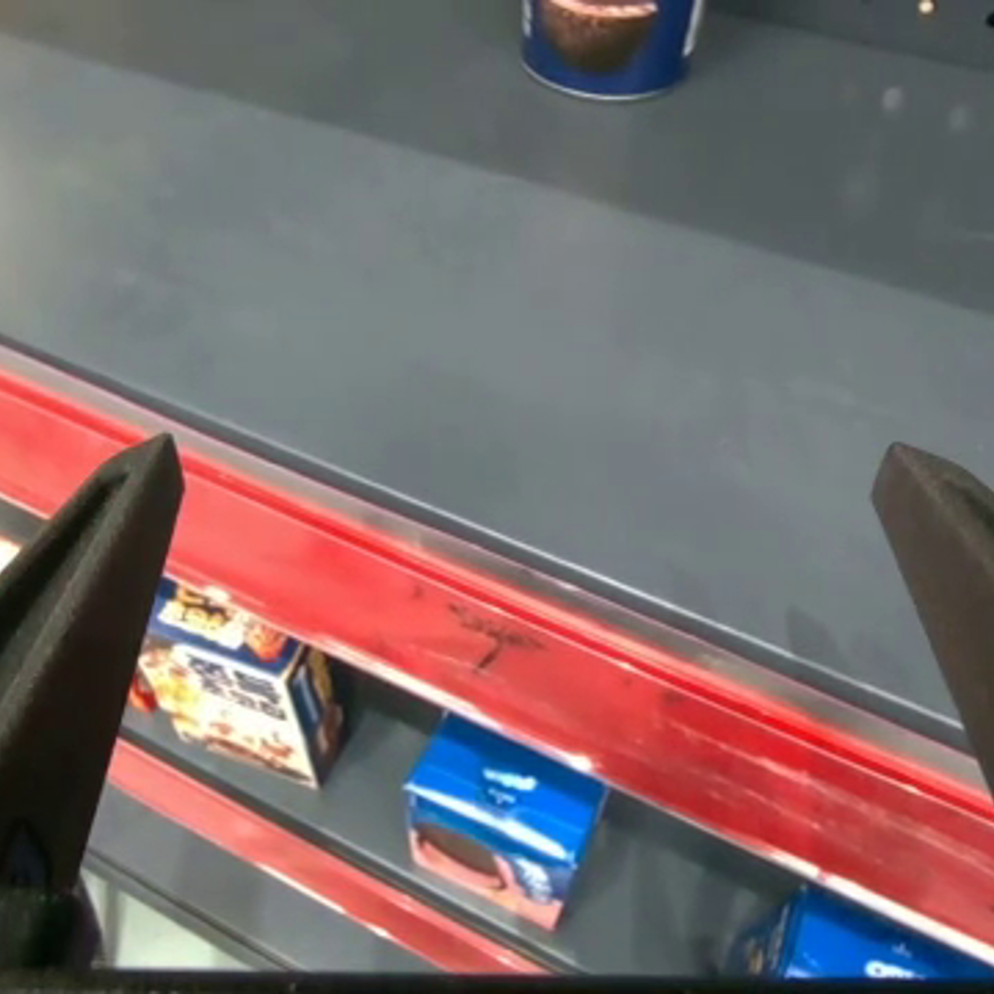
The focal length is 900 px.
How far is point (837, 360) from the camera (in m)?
0.277
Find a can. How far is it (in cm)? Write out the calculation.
Location: (606, 45)
Edges: (523, 49), (691, 49)
Size in pixels = 691 - 523 = 168 px
Actual size ≈ 6.7 cm
Distance from the camera = focal length × actual size / size in pixels = 900 × 6.7 / 168 = 35.9 cm
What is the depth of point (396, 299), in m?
0.282
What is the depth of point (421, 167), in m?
0.323
